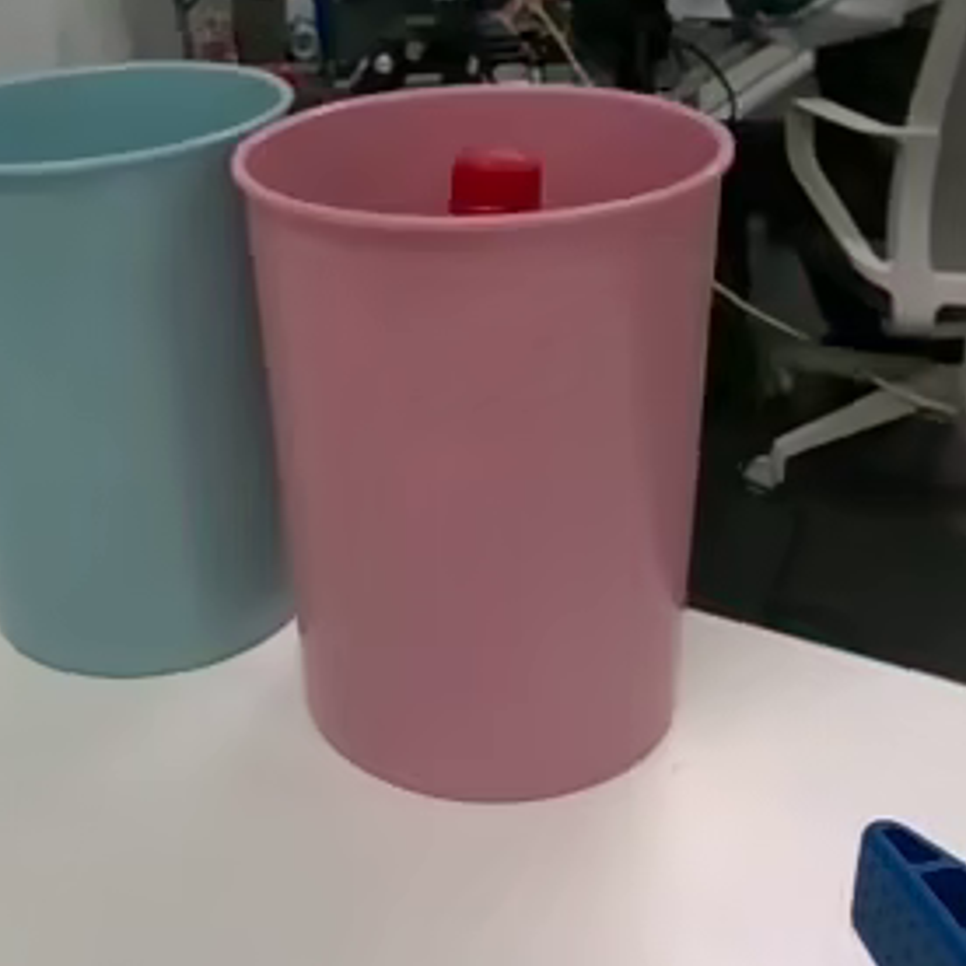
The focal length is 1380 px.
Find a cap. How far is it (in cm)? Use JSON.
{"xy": [495, 183], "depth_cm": 45.8}
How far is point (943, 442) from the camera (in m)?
2.43
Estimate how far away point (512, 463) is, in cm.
42.4
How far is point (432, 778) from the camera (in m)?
0.50
